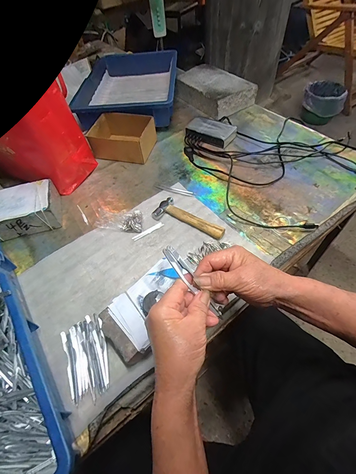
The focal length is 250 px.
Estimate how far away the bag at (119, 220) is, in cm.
53.4
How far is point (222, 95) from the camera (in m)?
0.77
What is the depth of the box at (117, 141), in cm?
67.6
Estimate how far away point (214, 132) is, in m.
0.67
